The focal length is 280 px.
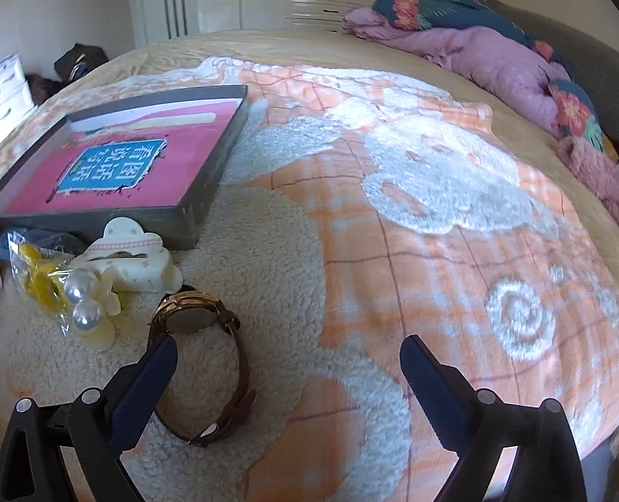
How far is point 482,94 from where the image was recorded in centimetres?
64.1

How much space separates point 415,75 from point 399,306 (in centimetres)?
72.7

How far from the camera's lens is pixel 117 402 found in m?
0.06

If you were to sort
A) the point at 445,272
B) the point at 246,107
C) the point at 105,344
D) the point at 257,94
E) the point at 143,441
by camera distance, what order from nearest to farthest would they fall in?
the point at 143,441 < the point at 105,344 < the point at 445,272 < the point at 246,107 < the point at 257,94

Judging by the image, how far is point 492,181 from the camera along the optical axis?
0.864ft

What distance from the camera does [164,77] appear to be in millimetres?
451

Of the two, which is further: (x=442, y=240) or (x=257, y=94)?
(x=257, y=94)

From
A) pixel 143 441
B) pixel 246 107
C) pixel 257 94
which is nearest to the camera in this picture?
pixel 143 441

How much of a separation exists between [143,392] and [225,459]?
5.6 centimetres

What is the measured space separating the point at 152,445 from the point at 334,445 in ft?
0.28

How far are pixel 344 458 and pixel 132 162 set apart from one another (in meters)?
0.30

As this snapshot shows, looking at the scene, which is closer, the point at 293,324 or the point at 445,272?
the point at 293,324

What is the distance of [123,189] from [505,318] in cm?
32.0

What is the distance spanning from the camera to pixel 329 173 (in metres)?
0.22

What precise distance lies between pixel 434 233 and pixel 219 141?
176 millimetres

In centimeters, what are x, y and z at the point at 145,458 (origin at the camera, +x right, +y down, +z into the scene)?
(-7.5, 9.7, 8.5)

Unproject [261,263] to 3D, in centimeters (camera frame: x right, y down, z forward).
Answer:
(-2.8, 0.7, 16.1)

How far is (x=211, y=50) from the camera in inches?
26.65

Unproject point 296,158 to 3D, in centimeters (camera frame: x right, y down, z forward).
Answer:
(-1.1, -8.1, 23.3)

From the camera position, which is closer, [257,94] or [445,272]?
[445,272]

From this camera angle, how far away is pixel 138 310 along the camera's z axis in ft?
0.46

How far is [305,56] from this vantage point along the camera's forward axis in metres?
0.61

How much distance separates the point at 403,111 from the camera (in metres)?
0.31
